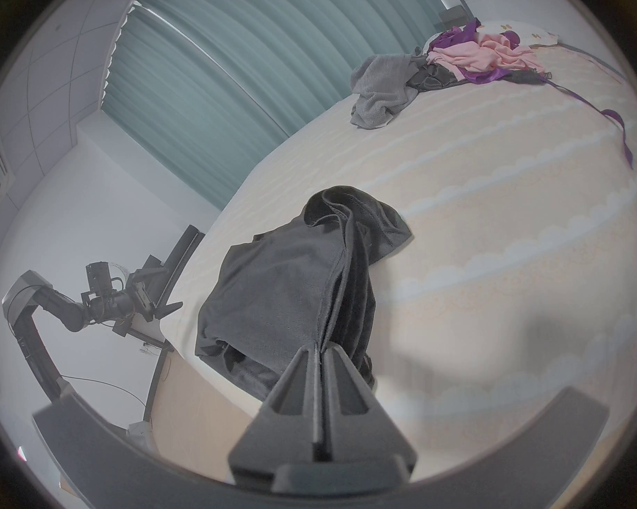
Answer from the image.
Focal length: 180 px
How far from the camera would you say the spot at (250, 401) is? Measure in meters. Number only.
0.144
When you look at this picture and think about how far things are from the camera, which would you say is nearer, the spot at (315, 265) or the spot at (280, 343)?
spot at (280, 343)
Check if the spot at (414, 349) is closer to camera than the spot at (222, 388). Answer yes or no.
Yes.
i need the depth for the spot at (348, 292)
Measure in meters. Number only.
0.113
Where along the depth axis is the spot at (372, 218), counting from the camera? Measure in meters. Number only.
0.147
